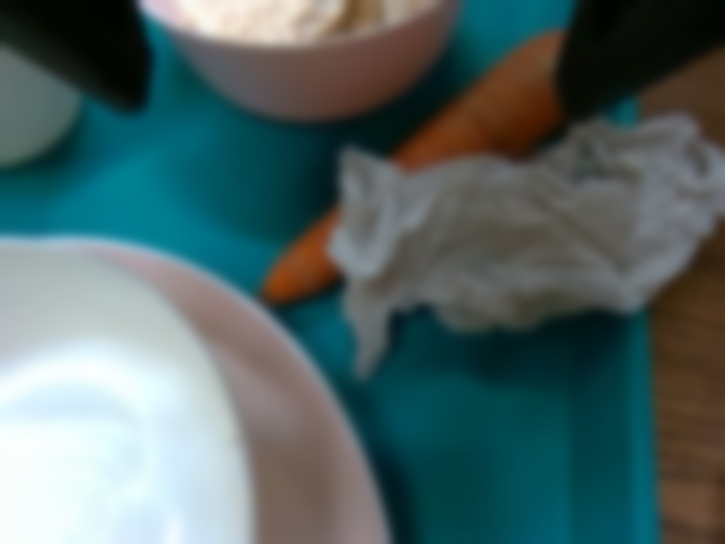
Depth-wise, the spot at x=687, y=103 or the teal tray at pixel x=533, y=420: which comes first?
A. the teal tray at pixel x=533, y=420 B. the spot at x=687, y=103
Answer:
A. the teal tray at pixel x=533, y=420
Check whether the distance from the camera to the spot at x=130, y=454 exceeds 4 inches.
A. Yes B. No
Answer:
A. Yes
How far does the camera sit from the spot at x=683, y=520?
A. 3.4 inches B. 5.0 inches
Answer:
B. 5.0 inches
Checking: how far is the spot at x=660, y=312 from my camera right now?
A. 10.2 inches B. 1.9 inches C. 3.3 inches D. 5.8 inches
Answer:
D. 5.8 inches
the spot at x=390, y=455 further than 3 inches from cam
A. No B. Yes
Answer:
B. Yes
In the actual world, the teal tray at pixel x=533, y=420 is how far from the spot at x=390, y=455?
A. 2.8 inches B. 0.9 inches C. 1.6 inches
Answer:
C. 1.6 inches
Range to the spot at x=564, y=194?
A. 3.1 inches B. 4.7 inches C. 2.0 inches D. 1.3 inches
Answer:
B. 4.7 inches
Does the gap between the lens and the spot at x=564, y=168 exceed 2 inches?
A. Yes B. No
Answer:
A. Yes
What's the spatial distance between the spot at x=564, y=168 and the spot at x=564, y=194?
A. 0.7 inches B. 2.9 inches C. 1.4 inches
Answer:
A. 0.7 inches
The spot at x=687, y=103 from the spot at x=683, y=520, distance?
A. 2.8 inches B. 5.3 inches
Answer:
B. 5.3 inches
